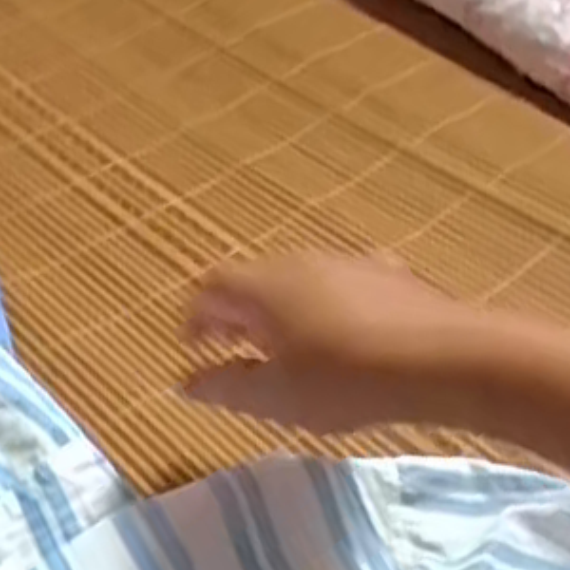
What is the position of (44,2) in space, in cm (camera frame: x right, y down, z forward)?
(-19.6, -23.1, 100.1)

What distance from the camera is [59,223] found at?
0.772m

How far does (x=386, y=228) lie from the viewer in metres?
0.752

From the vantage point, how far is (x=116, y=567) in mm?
512

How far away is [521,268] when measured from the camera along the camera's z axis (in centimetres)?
70.5

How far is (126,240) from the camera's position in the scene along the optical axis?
0.758 meters

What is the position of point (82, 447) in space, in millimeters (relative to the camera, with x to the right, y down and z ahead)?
(-92, 74, 573)

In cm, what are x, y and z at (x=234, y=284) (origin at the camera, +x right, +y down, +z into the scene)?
(-2.0, -0.1, 48.7)

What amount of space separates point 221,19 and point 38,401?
0.472 meters

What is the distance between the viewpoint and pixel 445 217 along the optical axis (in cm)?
74.6

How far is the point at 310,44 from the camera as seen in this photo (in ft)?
2.995

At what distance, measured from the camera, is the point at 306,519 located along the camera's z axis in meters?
0.538

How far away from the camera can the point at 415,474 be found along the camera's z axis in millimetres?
560
